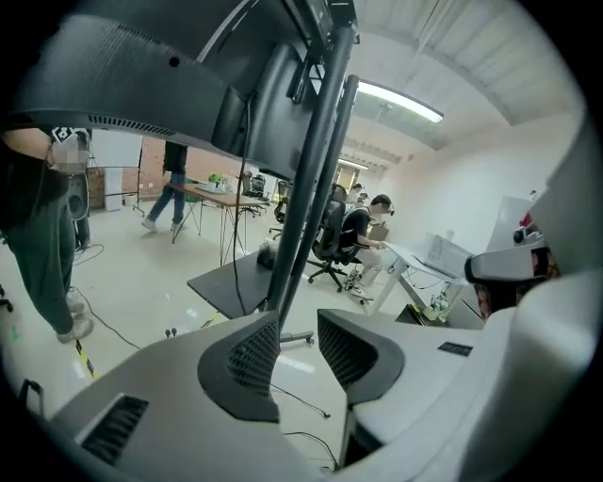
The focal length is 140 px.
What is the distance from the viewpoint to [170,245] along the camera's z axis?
143.3 cm

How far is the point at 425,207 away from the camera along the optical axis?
232.3cm

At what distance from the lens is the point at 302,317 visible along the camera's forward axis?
1.161 metres

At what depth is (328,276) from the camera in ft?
6.375

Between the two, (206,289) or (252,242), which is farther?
(252,242)

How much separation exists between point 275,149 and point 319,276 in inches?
70.31

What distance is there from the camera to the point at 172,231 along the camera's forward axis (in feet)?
5.644

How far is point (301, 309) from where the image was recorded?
4.113ft

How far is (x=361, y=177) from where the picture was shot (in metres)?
4.498

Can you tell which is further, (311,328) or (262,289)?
(311,328)

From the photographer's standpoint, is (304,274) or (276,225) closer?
(304,274)

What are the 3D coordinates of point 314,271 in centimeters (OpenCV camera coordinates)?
(21.3, 48.8, 194.0)

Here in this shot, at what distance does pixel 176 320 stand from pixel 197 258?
2.730ft

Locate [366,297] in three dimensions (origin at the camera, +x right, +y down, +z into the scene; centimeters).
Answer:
(84.5, 76.3, 158.6)

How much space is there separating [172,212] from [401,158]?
19.923 ft

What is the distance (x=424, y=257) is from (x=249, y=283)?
128.3cm

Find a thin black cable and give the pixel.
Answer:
[308,404]

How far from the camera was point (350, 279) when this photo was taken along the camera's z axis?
181.2 centimetres
